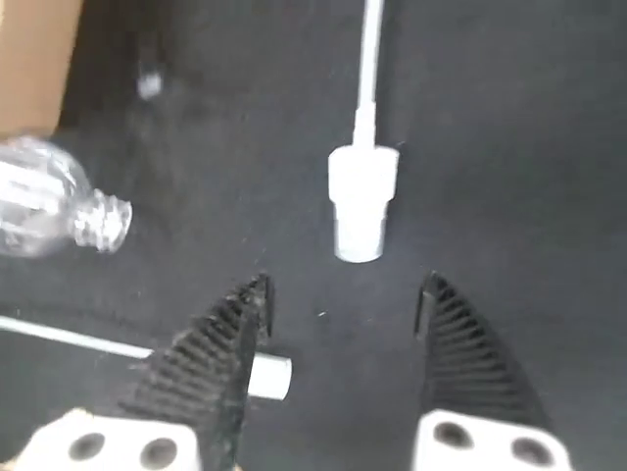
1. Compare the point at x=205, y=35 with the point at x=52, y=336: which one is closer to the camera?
point at x=205, y=35
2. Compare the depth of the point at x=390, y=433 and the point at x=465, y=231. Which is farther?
point at x=390, y=433
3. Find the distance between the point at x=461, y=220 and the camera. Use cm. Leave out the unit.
18.7
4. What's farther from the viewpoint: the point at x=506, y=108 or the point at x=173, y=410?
point at x=506, y=108
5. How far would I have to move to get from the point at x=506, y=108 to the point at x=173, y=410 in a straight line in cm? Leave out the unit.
15.9
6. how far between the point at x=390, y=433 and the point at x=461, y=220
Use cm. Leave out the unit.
11.0
